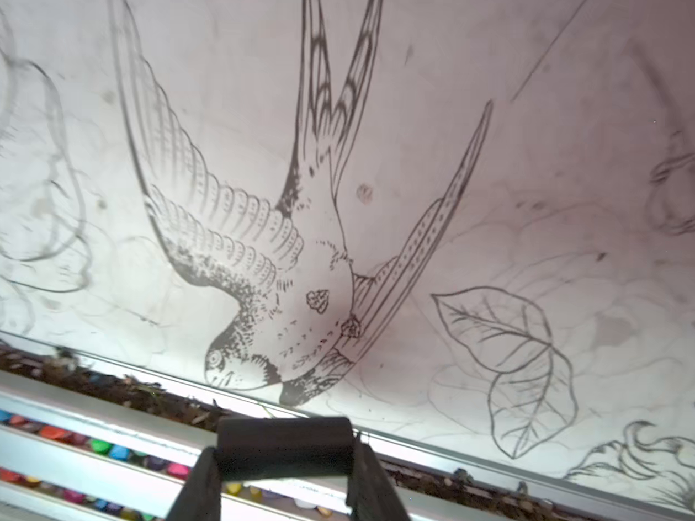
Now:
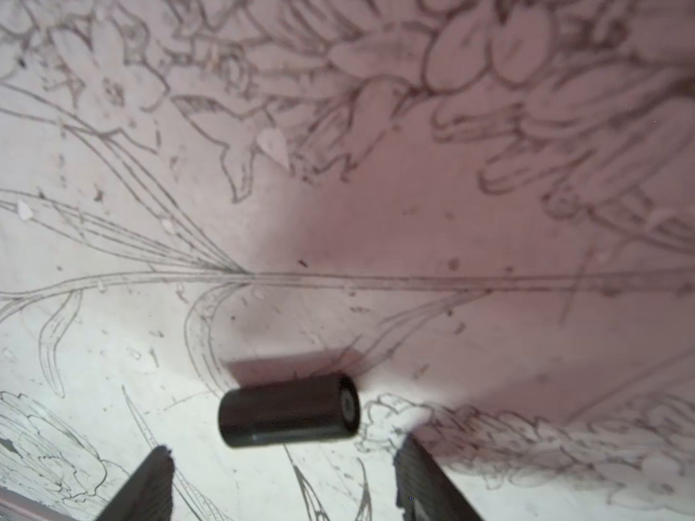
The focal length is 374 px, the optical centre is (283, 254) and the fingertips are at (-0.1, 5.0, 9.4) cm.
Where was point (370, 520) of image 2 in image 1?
[376, 31]
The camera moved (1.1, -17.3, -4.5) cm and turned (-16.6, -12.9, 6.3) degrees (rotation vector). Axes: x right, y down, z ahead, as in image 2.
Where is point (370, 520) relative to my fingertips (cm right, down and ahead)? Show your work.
Same point in image 1: (376, 31)
Lens distortion: small
Corrected for the turn = (376, 31) rotated by (16.6, 12.9, -6.3) degrees = (473, -208)
Shift in y = -208 - 520 = -728 px
Pixels from centre = -208 - 254 = -462 px
Depth = (focal length * move down - pixels from centre * move ahead) / shift = (374 * (-17.3) - (-462) * (-4.5)) / (-728) = (-6470.2 - 2079) / (-728) = -8549.2 / (-728) = 11.7 cm
Right of the camera ~ 2.7 cm
Down from the camera ~ 7.8 cm
Offset = (right, down, depth) - fingertips = (2.7, 7.8, 11.7) - (-0.1, 5.0, 9.4) = (2.8, 2.8, 2.3) cm
Between the fingers? no
